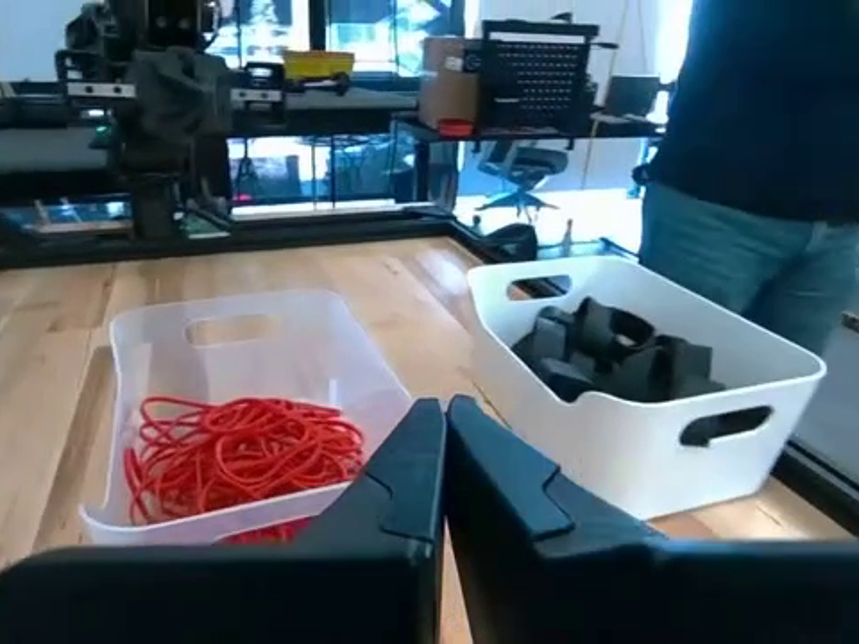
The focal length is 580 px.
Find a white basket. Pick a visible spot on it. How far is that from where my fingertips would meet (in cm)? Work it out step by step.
Where the fingertips would meet: pixel (450, 423), depth ≈ 10.9 cm
White basket: pixel (607, 437), depth ≈ 28.6 cm
Forward = object depth - fingertip depth = 28.6 - 10.9 = 17.7 cm
Right of the fingertips ≈ 9.4 cm
Down from the fingertips ≈ 3.7 cm
Total distance = sqrt(forward^2 + right^2 + down^2) = sqrt(17.7^2 + 9.4^2 + 3.7^2) = 20.4 cm
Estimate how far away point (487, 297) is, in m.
0.435
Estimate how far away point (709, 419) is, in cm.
28.3
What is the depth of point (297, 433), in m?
0.317
